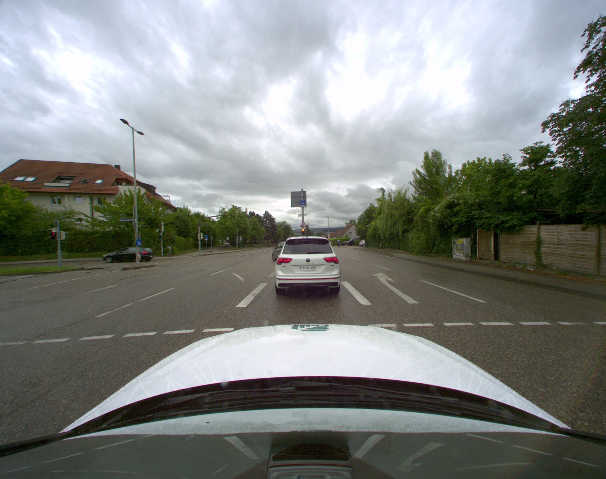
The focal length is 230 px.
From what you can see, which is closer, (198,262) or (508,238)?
(508,238)

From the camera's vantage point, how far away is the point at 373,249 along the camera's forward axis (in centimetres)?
3399

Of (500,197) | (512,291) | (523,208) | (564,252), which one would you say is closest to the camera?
(512,291)

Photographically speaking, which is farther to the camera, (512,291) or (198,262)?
(198,262)

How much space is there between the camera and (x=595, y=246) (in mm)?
7918

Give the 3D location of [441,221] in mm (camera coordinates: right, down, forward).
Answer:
(9185, -1095, 15475)

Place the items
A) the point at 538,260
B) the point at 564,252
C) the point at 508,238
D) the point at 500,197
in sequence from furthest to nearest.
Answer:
1. the point at 500,197
2. the point at 508,238
3. the point at 538,260
4. the point at 564,252

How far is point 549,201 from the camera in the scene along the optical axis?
11.6m

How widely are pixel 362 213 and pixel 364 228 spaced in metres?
3.42

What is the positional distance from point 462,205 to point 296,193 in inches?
775

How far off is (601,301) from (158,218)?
34432mm

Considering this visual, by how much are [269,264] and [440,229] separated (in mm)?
11880

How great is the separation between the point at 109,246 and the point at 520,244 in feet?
122

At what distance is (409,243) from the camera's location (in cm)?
2368

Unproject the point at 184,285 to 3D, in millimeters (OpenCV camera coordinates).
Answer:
(-4584, 1750, 8445)

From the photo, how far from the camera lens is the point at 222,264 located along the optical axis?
1717 cm

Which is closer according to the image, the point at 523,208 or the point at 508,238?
the point at 508,238

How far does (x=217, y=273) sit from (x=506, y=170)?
15257 millimetres

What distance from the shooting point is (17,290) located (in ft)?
32.6

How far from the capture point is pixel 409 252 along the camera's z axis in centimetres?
2293

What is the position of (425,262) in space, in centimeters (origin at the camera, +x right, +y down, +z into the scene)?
(754, 151, 1448)

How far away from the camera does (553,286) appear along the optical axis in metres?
7.11

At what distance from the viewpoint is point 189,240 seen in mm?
43891
